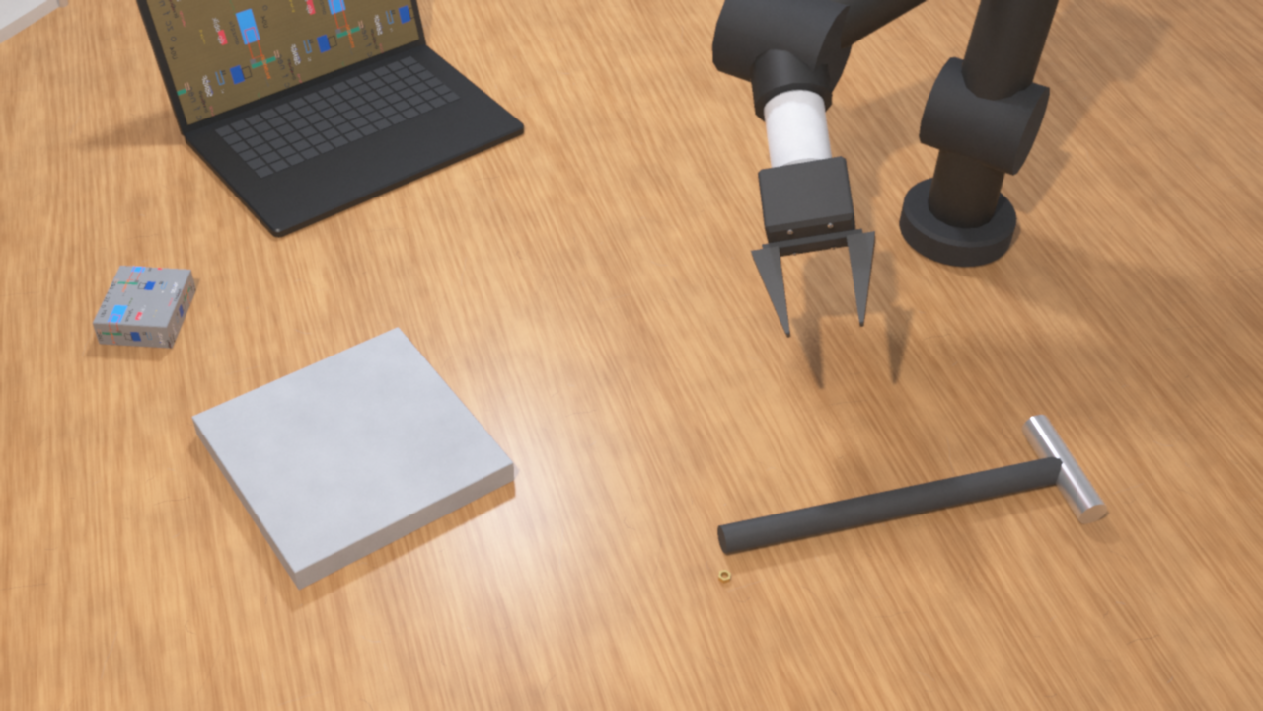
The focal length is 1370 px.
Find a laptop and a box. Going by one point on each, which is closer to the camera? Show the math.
Laptop: at (316, 101), depth ≈ 162.3 cm
Box: at (351, 454), depth ≈ 121.9 cm
Compare the depths: 121.9 < 162.3
Answer: box
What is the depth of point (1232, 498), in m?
1.248
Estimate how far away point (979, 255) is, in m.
1.450
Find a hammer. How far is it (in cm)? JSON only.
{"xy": [931, 496], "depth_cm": 120.9}
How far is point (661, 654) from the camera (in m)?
1.112
